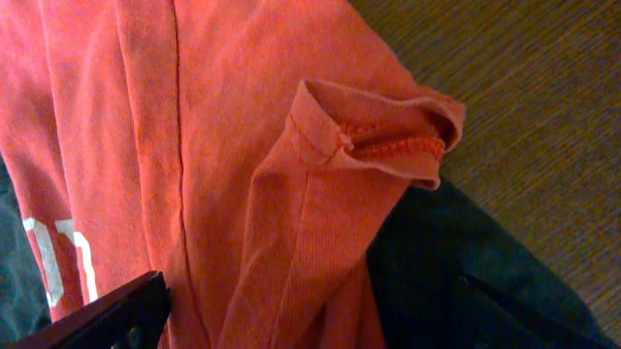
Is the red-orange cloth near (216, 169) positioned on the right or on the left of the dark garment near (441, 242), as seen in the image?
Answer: left
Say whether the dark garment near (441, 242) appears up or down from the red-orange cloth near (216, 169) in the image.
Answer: down
